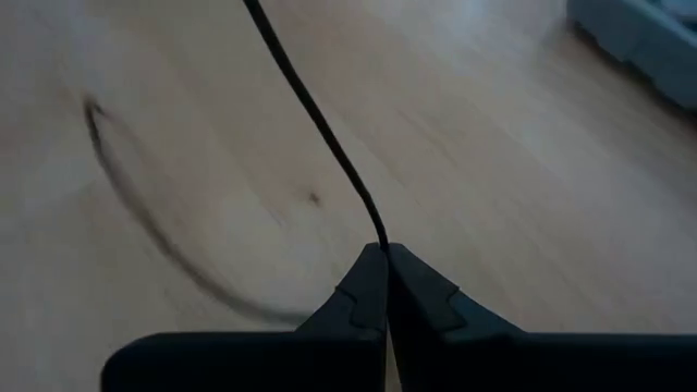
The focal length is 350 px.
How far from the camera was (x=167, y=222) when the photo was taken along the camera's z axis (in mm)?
126

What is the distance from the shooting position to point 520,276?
0.108m

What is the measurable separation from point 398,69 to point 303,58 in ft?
0.135

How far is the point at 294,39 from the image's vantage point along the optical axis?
0.158 metres

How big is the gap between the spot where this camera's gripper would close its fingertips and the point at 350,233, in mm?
16

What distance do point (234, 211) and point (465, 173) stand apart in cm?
8.2

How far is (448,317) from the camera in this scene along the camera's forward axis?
0.063 meters

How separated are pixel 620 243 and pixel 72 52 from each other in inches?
9.41

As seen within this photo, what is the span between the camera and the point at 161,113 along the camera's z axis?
0.147m

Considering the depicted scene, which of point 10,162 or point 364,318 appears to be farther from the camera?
point 10,162

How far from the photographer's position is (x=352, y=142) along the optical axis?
13.3cm

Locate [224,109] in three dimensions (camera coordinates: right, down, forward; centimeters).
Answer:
(-5.2, -3.6, 14.5)

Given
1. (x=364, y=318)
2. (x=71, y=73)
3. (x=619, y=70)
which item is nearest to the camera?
(x=364, y=318)

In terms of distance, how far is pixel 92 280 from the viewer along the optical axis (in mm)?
120

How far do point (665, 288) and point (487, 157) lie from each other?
64mm

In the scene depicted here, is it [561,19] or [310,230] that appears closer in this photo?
[310,230]

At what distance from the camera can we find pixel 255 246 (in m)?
0.120

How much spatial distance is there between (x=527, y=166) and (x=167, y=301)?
12.9 cm

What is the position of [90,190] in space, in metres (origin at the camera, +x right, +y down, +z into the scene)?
(-0.100, -0.003, 0.135)

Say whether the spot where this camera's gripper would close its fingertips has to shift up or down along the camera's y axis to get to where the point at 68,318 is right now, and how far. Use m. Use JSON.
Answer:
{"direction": "down", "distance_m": 0.021}

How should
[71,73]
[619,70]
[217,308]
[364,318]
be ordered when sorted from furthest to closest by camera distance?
[71,73] → [619,70] → [217,308] → [364,318]

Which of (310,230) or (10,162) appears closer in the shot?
(310,230)

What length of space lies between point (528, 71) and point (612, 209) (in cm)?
6.1

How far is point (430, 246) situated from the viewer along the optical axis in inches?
4.49

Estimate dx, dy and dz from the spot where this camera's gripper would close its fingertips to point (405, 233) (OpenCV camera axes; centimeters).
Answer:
(0.7, -0.7, 0.8)

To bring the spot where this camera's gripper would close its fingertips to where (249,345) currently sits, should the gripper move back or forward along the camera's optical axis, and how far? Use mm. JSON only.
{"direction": "back", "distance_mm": 74}

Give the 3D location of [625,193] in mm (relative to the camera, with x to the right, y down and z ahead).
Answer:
(90, -1, 115)
